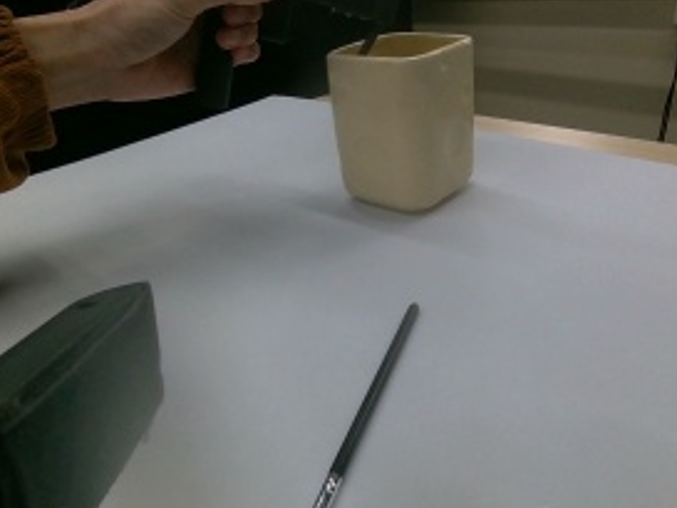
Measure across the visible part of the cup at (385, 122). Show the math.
Actual span ≈ 9.7 cm
Opposite edges: (336, 122), (472, 122)
Span in pixels = 472 - 336 = 136 px
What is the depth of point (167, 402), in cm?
25.2
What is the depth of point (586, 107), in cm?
150.5
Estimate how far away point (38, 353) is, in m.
0.064
